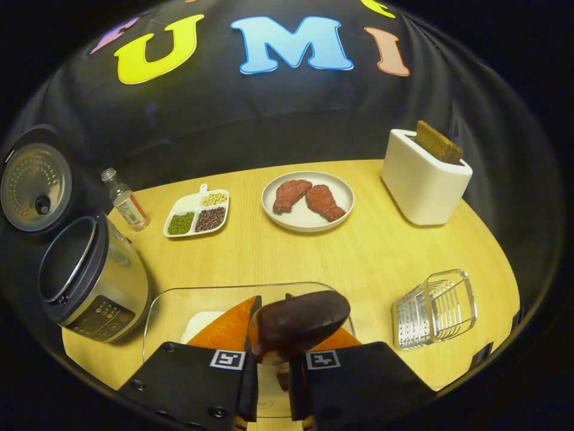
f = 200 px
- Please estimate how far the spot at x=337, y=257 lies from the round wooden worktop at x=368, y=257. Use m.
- 0.056 m
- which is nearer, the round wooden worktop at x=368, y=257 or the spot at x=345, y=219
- the round wooden worktop at x=368, y=257
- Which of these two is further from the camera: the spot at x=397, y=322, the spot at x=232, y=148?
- the spot at x=232, y=148
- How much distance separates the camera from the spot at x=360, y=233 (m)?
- 0.346 m
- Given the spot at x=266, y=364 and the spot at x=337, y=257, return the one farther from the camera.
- the spot at x=337, y=257
